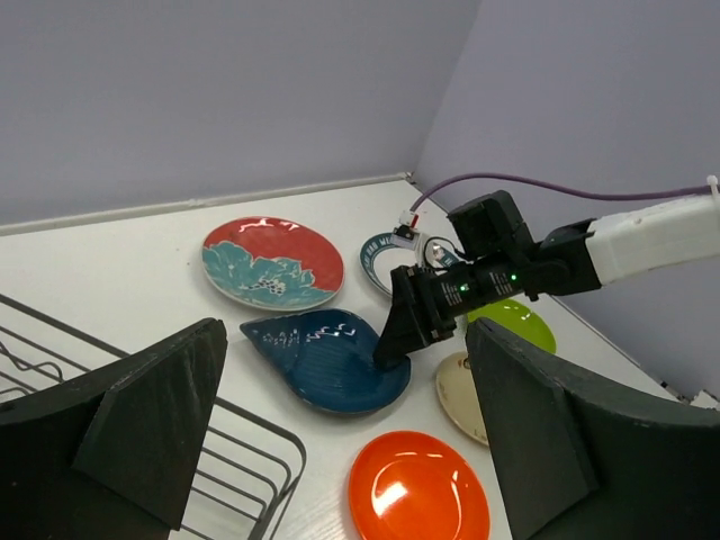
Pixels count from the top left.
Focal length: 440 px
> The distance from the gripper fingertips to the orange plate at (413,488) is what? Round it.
About 15 inches
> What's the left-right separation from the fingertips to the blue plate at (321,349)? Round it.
2 inches left
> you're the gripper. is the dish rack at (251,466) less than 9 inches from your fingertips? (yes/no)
No
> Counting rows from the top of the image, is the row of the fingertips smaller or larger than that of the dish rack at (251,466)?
Smaller
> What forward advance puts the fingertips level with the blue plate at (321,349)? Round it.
About 8 inches
